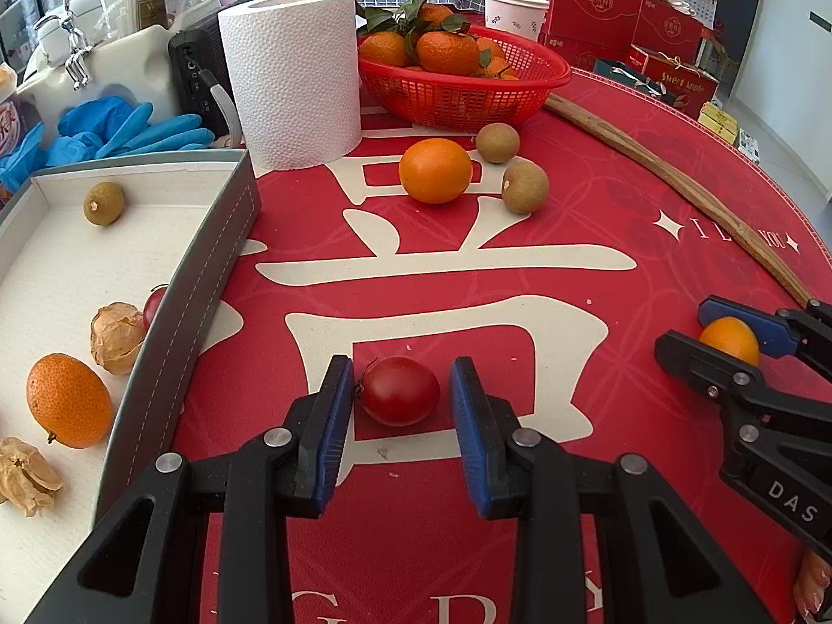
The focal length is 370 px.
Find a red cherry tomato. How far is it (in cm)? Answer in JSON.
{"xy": [401, 390], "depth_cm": 10.6}
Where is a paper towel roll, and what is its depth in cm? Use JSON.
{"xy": [295, 76], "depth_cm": 16.5}
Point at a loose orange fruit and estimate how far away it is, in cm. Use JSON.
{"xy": [435, 170], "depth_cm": 16.5}
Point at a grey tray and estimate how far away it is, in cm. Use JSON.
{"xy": [192, 286], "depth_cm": 12.1}
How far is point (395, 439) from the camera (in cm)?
11.4
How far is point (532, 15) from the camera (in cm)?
28.4
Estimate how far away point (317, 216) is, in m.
0.181
